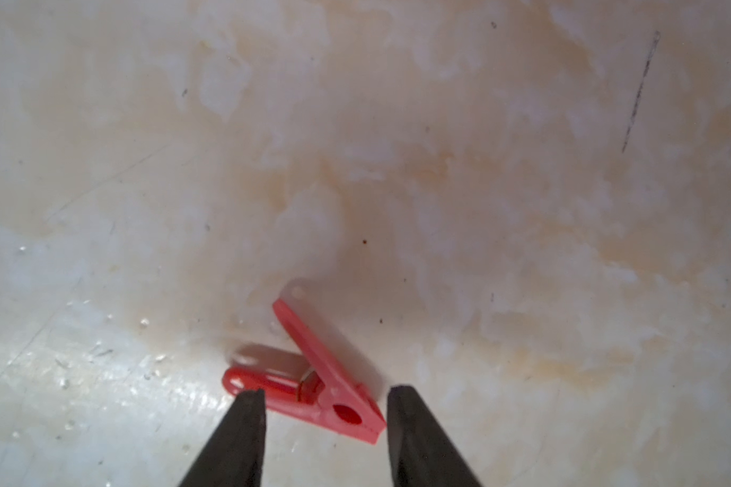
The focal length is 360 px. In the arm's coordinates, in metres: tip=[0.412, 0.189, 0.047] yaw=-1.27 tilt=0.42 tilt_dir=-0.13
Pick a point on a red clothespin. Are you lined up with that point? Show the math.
Red clothespin: pixel (327, 399)
Where the gripper would land: (323, 374)
Error right in the image ≈ 0.001 m
Error up in the image ≈ -0.009 m
Image right, in the arm's axes = (cos(yaw), sin(yaw)) = (cos(-1.27), sin(-1.27)) = (0.296, -0.955)
Image up, in the arm's axes = (-sin(yaw), cos(yaw)) = (0.955, 0.296)
Move = error right · image right + error up · image up = 0.001 · (0.296, -0.955) + (-0.009) · (0.955, 0.296) = (-0.008, -0.004) m
New position = tip + move = (0.412, 0.189) + (-0.008, -0.004) = (0.404, 0.185) m
Distance to move = √((-0.008)² + (-0.004)²) = 0.009 m
Lined up (within 0.02 m)? 0.009 < 0.02, so yes
